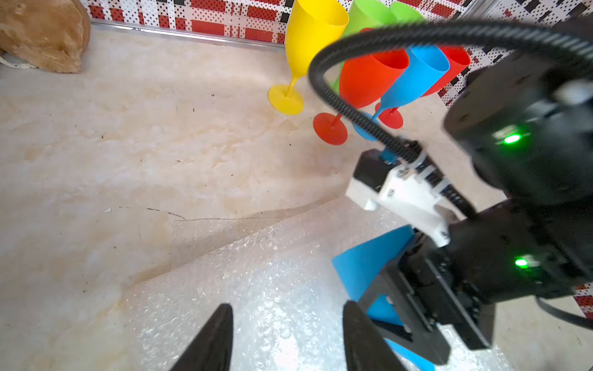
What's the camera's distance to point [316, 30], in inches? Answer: About 12.3 inches.
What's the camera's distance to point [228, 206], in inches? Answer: About 12.8 inches.
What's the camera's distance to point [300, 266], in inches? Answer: About 12.0 inches.
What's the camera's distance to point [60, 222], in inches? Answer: About 9.7 inches.
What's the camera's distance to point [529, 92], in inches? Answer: About 3.9 inches.
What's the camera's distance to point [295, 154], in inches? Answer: About 16.1 inches.
